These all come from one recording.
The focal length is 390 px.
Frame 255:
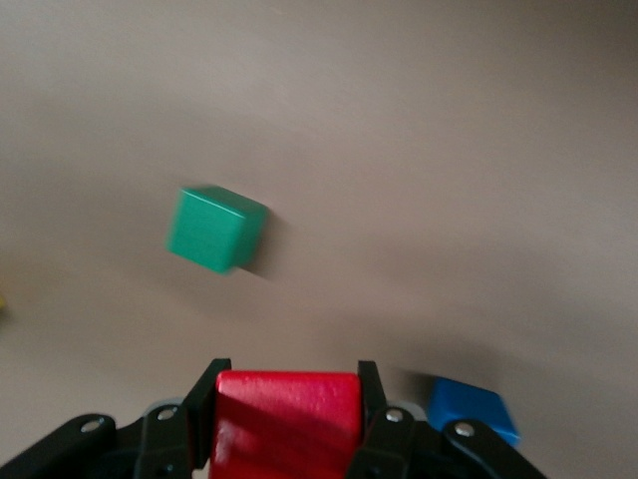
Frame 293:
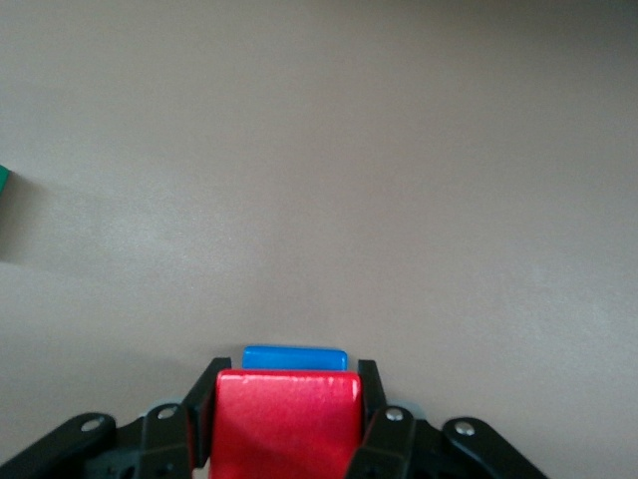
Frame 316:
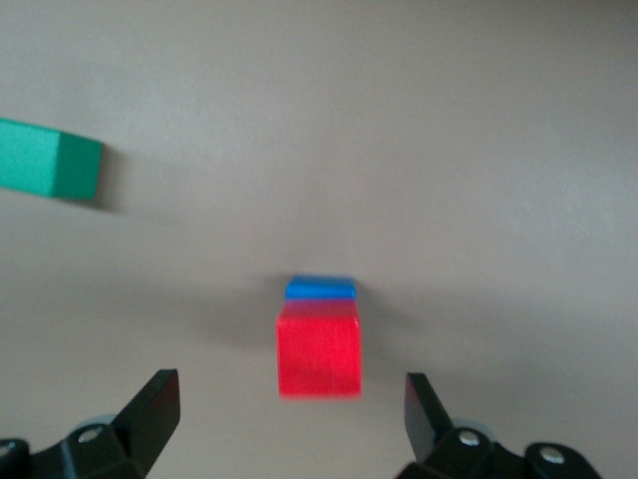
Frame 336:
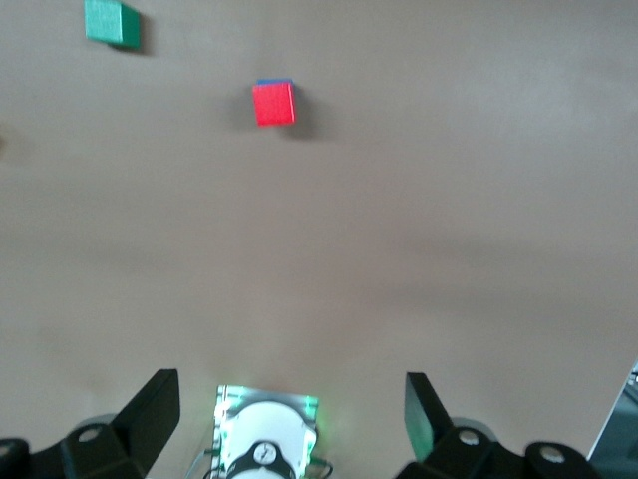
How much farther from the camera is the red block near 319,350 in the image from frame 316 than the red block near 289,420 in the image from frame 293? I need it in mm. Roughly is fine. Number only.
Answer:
85
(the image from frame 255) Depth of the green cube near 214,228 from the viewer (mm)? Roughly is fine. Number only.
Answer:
262
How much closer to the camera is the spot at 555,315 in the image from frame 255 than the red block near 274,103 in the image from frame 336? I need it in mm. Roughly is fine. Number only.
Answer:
230
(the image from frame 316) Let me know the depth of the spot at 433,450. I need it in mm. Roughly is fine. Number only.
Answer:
101
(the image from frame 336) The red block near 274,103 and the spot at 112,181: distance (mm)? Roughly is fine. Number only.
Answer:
302
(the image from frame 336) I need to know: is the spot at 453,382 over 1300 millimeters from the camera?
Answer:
No.
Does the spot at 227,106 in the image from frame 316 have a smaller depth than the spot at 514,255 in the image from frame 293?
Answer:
No.
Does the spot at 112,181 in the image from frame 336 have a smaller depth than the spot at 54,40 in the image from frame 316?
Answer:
No.
